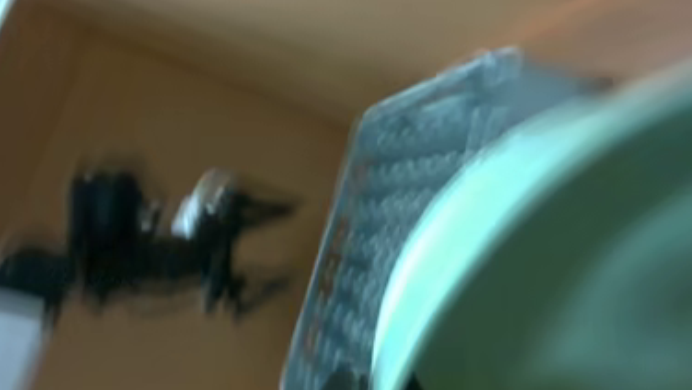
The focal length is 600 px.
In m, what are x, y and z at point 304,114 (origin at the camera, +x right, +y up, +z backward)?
(-0.078, 0.155, -1.155)

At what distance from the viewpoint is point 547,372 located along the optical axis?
11.4 cm

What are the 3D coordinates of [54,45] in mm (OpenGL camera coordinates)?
(-484, 250, -1000)

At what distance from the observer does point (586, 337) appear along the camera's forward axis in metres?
0.113

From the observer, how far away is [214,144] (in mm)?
1077

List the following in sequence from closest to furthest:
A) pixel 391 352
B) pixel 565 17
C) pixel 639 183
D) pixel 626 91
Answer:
1. pixel 391 352
2. pixel 639 183
3. pixel 626 91
4. pixel 565 17

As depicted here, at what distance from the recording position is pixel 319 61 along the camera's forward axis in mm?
1062

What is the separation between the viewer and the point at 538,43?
705 millimetres

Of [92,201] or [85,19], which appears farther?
[85,19]

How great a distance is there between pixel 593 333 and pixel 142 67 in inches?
41.18

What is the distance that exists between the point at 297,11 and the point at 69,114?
1.379 feet

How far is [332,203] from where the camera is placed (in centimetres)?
114.4

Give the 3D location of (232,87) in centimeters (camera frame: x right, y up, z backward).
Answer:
(-20.7, 19.9, -110.6)

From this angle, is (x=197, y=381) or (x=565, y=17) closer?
(x=565, y=17)

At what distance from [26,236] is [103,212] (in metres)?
0.457

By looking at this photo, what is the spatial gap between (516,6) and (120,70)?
2.203 feet

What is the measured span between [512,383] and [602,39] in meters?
0.556

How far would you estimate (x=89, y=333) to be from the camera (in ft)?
3.161

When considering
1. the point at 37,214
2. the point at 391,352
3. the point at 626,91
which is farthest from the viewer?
the point at 37,214

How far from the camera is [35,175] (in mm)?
966

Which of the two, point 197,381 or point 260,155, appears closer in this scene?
point 197,381

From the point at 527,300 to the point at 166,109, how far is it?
3.339 ft

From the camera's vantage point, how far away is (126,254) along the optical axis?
0.581 meters
